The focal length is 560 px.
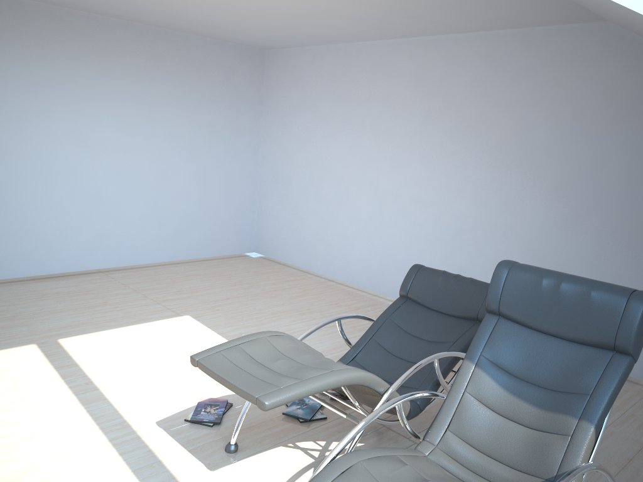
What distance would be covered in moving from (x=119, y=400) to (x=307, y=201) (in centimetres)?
419

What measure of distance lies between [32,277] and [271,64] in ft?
13.4

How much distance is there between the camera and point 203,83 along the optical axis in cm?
720

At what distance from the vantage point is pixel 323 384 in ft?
8.38

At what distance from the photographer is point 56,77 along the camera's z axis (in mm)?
5975

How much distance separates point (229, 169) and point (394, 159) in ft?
8.32

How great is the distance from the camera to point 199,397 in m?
3.75

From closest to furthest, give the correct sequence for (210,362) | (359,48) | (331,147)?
(210,362), (359,48), (331,147)

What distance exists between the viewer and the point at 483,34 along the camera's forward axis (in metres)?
5.41

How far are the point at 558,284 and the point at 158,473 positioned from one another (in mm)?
2260

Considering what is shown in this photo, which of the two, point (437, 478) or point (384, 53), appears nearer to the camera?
point (437, 478)

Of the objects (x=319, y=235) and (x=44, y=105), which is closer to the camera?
(x=44, y=105)

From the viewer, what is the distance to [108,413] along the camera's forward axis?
3506 mm

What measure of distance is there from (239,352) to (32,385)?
1853 mm

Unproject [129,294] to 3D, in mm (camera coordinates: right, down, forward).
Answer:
(-2045, 572, 5937)

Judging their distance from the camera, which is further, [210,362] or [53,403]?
[53,403]

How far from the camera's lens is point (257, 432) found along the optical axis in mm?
3425

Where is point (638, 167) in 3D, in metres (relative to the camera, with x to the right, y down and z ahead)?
(2.58, -0.59, 4.52)

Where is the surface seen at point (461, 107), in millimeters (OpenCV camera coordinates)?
(1422, -1352, 5642)

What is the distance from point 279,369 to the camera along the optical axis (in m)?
2.72

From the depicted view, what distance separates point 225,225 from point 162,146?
1454 mm

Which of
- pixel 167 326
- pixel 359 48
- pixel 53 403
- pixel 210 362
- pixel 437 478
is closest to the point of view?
pixel 437 478

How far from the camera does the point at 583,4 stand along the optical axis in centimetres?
369
